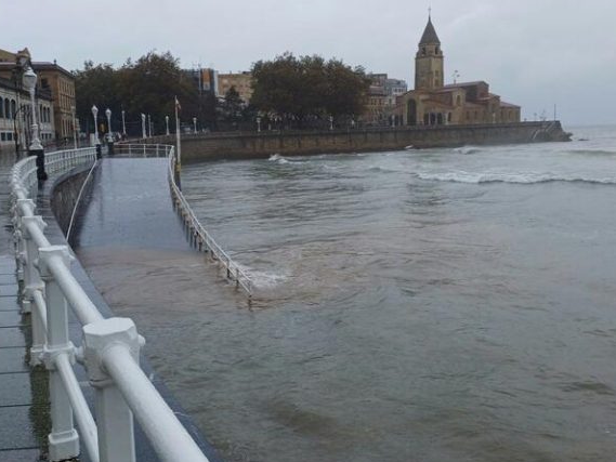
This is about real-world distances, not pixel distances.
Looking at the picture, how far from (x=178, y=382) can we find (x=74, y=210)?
43.1ft

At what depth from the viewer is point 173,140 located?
70107 mm

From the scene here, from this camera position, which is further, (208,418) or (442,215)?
(442,215)

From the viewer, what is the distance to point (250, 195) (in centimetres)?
3470

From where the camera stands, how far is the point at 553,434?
6954 mm

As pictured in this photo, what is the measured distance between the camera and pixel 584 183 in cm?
3727

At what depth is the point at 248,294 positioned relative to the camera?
1252 cm

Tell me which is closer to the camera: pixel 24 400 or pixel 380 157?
pixel 24 400

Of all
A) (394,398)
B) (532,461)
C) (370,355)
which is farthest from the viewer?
(370,355)

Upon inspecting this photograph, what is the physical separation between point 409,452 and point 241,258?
34.4 ft

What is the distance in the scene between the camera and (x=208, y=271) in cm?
1475

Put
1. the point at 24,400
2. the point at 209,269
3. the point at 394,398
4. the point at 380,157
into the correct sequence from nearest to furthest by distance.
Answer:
the point at 24,400
the point at 394,398
the point at 209,269
the point at 380,157

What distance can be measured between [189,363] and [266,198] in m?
23.8

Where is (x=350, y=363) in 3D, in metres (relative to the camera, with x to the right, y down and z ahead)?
(0.57, 1.78, 8.99)

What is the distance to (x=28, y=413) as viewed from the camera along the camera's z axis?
361 centimetres

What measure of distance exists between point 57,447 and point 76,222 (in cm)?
1734

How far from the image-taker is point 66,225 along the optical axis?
1710 centimetres

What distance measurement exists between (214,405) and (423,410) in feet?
7.85

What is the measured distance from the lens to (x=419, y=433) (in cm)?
700

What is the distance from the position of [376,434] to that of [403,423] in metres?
0.39

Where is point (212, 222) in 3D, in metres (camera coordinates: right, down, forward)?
(-3.49, -0.32, 24.15)

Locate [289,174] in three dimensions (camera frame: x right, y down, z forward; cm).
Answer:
(-143, -440, 5124)

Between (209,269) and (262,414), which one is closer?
(262,414)
